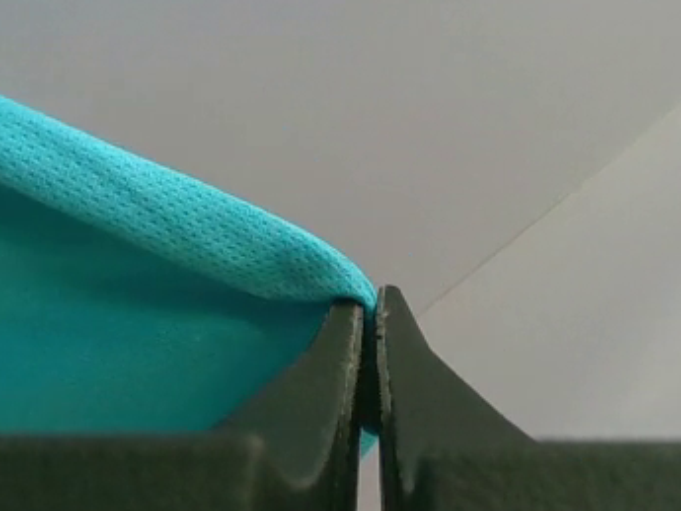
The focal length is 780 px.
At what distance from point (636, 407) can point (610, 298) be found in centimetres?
9.9

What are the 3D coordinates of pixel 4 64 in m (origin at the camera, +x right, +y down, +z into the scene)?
(-0.274, -0.157, 0.635)

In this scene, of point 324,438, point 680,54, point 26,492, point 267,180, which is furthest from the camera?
point 267,180

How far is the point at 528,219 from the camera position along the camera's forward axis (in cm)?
71.1

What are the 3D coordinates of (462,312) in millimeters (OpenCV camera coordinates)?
(115, 53, 728)

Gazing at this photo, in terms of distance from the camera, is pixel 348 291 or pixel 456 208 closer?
pixel 348 291

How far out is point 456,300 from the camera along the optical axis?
74.7cm

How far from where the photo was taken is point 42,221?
15.6 centimetres

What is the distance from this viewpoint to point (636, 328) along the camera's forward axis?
54.8cm

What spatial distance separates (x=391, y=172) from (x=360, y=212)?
5.1 cm

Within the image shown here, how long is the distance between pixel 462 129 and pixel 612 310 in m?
0.198

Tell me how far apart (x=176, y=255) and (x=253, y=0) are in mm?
495

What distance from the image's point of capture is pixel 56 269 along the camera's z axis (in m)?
0.163

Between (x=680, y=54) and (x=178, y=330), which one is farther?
(x=680, y=54)

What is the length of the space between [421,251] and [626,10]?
0.924 feet

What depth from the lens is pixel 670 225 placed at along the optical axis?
22.58 inches

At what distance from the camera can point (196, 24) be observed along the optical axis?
1.999ft

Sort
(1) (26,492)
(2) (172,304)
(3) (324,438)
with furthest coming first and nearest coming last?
(2) (172,304)
(3) (324,438)
(1) (26,492)

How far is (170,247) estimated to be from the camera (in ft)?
0.468

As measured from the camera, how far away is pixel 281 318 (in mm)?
154

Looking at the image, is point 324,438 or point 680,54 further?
point 680,54

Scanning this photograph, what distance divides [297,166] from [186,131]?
0.327 ft

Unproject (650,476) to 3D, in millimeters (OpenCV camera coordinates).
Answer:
(13, 9, 33)
